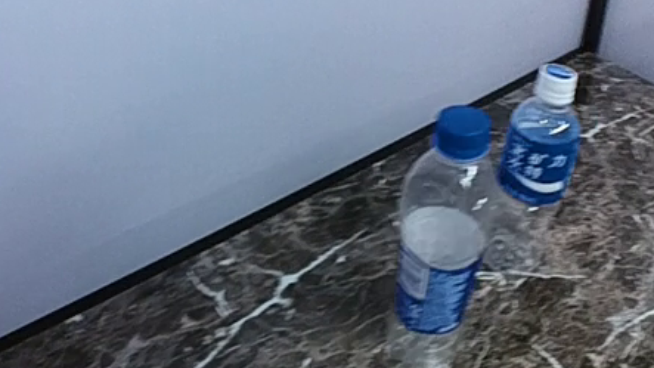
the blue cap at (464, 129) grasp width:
30 mm
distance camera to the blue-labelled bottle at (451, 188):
277 mm
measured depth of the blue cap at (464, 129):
261 mm
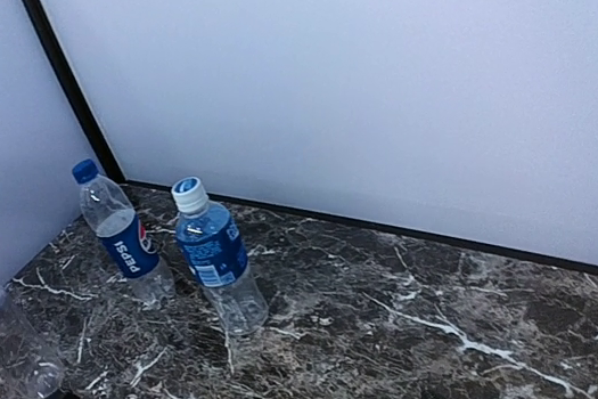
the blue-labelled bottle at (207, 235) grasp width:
60 mm
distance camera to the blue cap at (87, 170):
433 mm
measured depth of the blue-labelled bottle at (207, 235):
380 mm
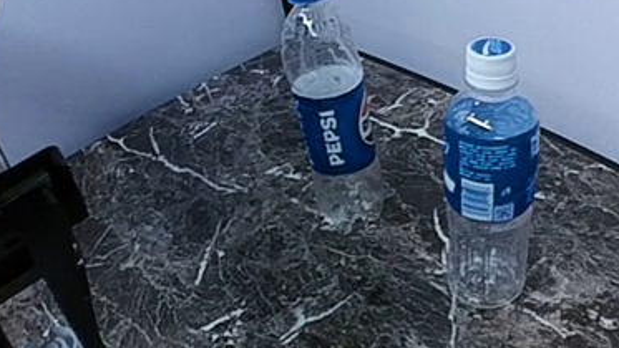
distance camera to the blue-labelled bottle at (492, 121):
328 mm
